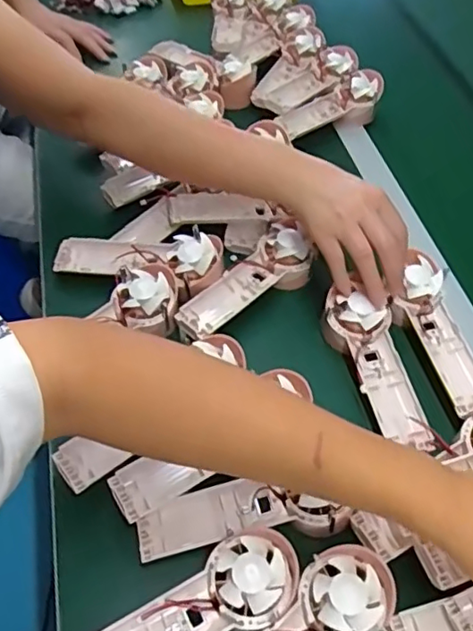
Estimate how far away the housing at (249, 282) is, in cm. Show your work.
Opposite edges: (190, 339), (306, 237)
Actual size ~ 15.7 cm
Size in the image = sqrt((306 - 190)**2 + (339 - 237)**2) = 154 px
Focal length ~ 580 px
Distance = focal length * actual size / size in the image = 580 * 15.7 / 154 = 59.1 cm
